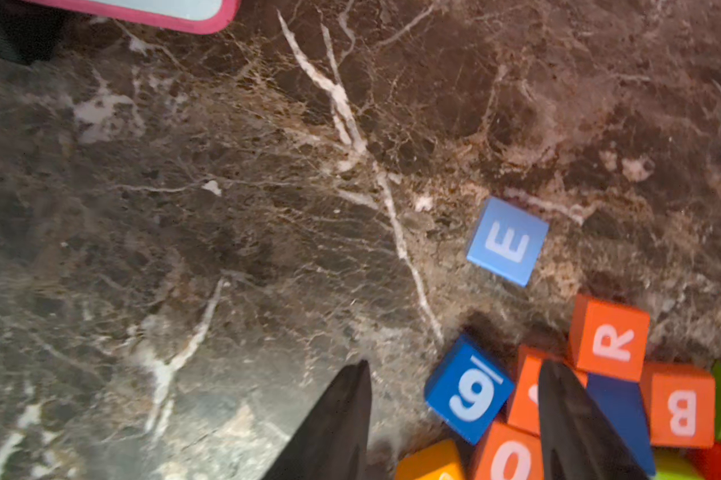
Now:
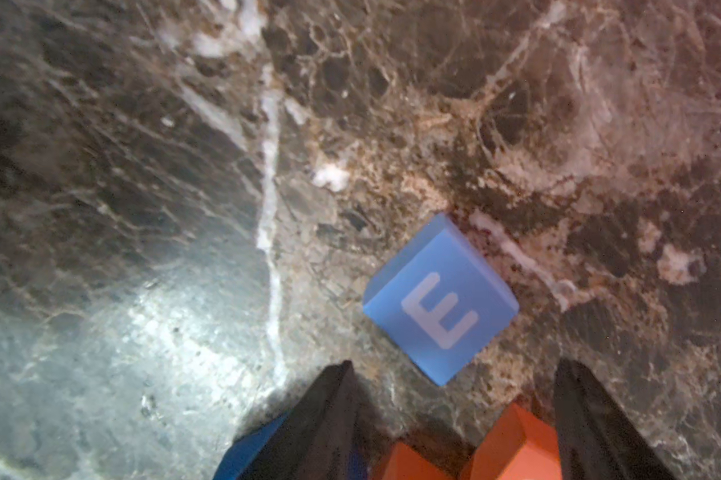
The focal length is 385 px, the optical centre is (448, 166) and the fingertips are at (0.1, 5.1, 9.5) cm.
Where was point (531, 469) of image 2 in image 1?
[601, 318]
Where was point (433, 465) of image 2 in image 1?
[548, 354]
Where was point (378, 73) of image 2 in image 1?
[427, 141]
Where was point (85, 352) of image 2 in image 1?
[331, 355]
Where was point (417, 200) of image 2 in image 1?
[472, 196]
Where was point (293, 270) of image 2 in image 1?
[422, 263]
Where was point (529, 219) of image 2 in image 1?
[537, 180]
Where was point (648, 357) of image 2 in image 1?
[648, 231]
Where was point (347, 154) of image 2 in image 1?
[427, 188]
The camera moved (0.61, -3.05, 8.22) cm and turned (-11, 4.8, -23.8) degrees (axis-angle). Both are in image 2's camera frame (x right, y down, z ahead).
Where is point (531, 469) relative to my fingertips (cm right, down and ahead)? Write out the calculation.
Match in image 1: (601, 318)
Lens distortion: small
Without the rotation = (601, 318) rotated by (11, -4.8, 23.8) degrees = (504, 275)
Parallax in y = 275 - 469 = -194 px
Pixels from centre = 275 - 166 = 109 px
Depth = (focal length * move down - pixels from centre * move ahead) / parallax = (385 * (-3.05) - 109 * 8.22) / (-194) = (-1174.25 - 895.98) / (-194) = -2070.23 / (-194) = 10.7 cm
Right of the camera: about 2.3 cm
Down from the camera: about 7.9 cm
From the fingertips = (right, down, depth) - fingertips = (2.3, 7.9, 10.7) - (0.1, 5.1, 9.5) = (2.2, 2.8, 1.2) cm
Between the fingers? no
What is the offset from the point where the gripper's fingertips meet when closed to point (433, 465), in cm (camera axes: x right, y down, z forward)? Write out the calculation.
Match in image 1: (548, 354)
Lens distortion: small
Without the rotation = (548, 354) rotated by (11, -4.8, 23.8) degrees = (447, 285)
Parallax in y = 285 - 465 = -180 px
Pixels from centre = 285 - 166 = 119 px
Depth = (focal length * move down - pixels from centre * move ahead) / parallax = (385 * (-3.05) - 119 * 8.22) / (-180) = (-1174.25 - 978.18) / (-180) = -2152.43 / (-180) = 12.0 cm
Right of the camera: about -0.4 cm
Down from the camera: about 8.7 cm
From the fingertips = (right, down, depth) - fingertips = (-0.4, 8.7, 12.0) - (0.1, 5.1, 9.5) = (-0.5, 3.6, 2.5) cm
Between the fingers? no
